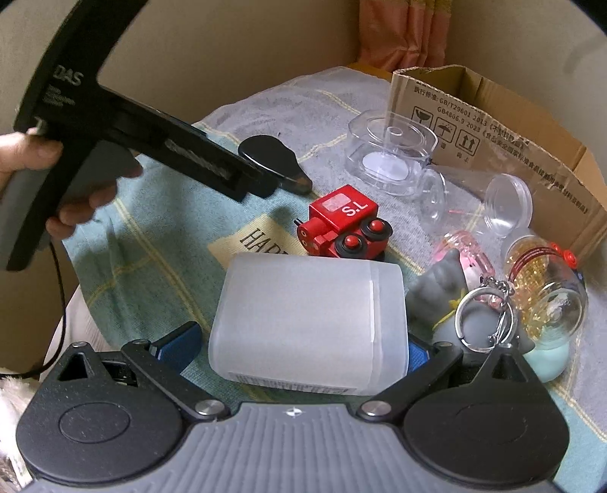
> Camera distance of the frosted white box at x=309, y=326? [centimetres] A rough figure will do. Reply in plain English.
The camera is separated from the frosted white box at x=309, y=326 by 11 cm.
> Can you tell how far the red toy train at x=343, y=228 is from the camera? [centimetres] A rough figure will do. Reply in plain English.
The estimated depth of the red toy train at x=343, y=228 from the camera is 16 cm.
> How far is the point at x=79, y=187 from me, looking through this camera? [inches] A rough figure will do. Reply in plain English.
Relative to the camera, the point at x=79, y=187 sits at a depth of 5 in.
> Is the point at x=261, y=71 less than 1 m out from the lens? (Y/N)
Y
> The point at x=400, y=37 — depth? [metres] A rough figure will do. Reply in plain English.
The distance from the camera to the point at x=400, y=37 is 0.49 m.
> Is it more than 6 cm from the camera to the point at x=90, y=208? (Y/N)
Y
